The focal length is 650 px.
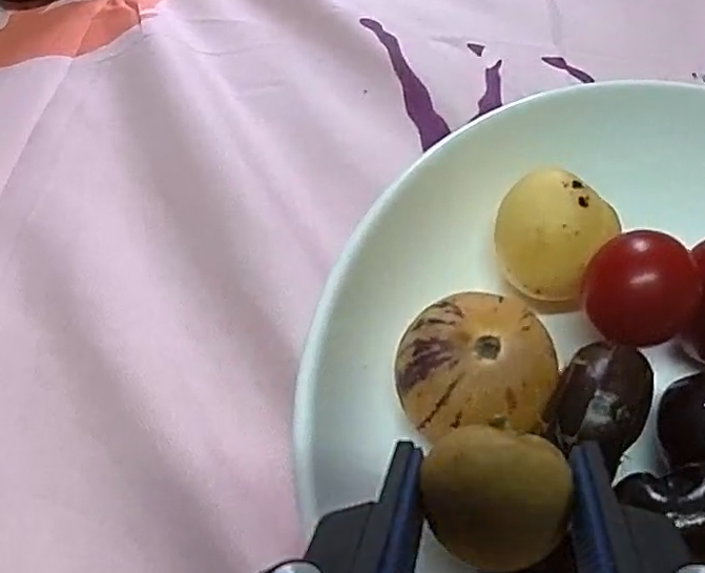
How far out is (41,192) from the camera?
24.3 cm

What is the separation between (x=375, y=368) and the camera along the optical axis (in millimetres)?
170

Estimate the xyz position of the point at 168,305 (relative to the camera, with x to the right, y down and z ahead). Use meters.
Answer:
(-0.062, 0.006, 0.209)

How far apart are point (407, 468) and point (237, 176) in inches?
5.87

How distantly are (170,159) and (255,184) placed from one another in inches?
1.61

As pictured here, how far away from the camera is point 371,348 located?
0.561ft

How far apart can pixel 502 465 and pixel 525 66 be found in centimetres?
21.1

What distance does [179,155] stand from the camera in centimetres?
24.4

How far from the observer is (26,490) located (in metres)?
0.18

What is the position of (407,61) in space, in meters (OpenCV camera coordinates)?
(0.021, -0.095, 0.263)

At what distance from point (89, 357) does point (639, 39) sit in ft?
0.92

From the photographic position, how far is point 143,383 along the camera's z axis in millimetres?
194

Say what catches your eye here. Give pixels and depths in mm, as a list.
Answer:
- small dull brown fruit (494, 508): 105 mm

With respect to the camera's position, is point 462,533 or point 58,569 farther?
point 58,569

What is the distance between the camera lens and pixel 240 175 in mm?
233

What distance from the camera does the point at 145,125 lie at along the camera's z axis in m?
0.26

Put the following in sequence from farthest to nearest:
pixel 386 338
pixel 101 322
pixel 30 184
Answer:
pixel 30 184 > pixel 101 322 > pixel 386 338

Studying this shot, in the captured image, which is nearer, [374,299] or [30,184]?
[374,299]
